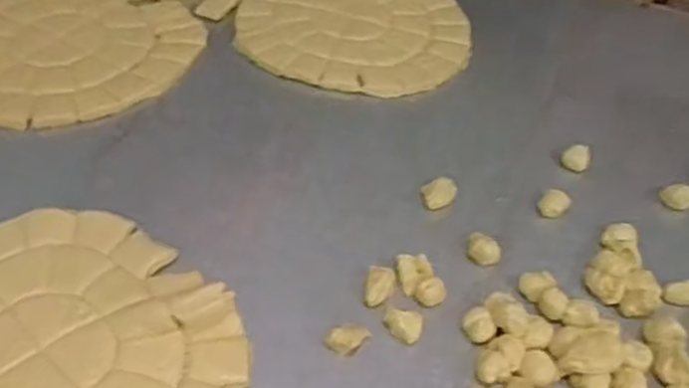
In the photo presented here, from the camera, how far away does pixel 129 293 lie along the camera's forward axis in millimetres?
587

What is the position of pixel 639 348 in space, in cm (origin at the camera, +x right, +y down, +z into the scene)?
(25.4, 13.3, 58.6)

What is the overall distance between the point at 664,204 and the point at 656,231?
0.042m

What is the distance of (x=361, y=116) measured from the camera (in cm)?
78.9

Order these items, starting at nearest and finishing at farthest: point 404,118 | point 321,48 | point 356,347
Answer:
point 356,347 < point 404,118 < point 321,48

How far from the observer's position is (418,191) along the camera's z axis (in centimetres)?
71.3

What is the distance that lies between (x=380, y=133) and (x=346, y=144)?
0.144ft

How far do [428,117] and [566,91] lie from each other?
0.659 feet

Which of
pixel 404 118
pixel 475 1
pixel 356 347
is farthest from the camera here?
pixel 475 1

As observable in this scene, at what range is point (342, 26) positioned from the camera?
3.043 ft

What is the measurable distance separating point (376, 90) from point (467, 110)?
112mm

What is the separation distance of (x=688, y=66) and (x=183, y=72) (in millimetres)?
675

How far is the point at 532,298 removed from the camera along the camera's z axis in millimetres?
628

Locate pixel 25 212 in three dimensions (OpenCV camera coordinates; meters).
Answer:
(-0.308, 0.018, 0.657)

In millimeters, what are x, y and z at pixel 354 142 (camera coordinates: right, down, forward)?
(12, -57, 756)

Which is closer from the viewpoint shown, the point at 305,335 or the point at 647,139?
the point at 305,335

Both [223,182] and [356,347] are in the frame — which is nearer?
[356,347]

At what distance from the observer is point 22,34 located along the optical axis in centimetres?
86.6

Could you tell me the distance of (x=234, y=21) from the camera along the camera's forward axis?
0.915 metres

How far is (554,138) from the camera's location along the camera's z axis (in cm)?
78.7

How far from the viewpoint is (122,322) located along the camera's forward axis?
1.858ft

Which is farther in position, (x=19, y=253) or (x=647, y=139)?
(x=647, y=139)

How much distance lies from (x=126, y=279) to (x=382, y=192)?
0.269m
